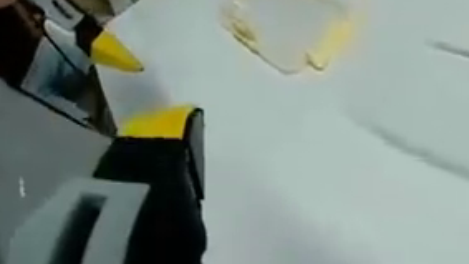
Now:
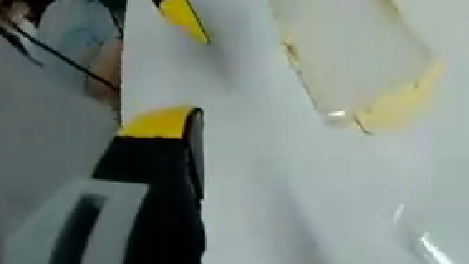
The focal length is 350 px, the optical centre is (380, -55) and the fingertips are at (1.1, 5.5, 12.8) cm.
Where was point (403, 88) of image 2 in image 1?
[336, 32]
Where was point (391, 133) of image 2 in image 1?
[337, 63]
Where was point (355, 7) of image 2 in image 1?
out of view
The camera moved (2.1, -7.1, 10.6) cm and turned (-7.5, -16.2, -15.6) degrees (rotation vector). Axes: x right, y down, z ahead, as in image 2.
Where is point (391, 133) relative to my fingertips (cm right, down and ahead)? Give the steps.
In image 1: (337, 63)
Lens distortion: too large to triangulate
Depth by eye ≈ 23.1 cm
Right of the camera ≈ 0.9 cm
Down from the camera ≈ 13.8 cm
Offset = (right, down, depth) - fingertips = (0.9, 13.8, 23.1) - (1.1, 5.5, 12.8) = (-0.2, 8.3, 10.3) cm
If I closed now, would that point be between the fingertips? no
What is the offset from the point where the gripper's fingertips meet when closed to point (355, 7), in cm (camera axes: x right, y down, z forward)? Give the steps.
In image 1: out of view, so can't triangulate
Depth by eye ≈ 34.7 cm
Right of the camera = (x - centre x) * depth / focal length = (355 - 380) * 34.7 / 350 = -2.5 cm
Down from the camera = (y - centre y) * depth / focal length = (7 - (-55)) * 34.7 / 350 = 6.1 cm
Offset = (right, down, depth) - fingertips = (-2.5, 6.1, 34.7) - (1.1, 5.5, 12.8) = (-3.6, 0.6, 21.9) cm
If I closed now, would that point be between the fingertips? no
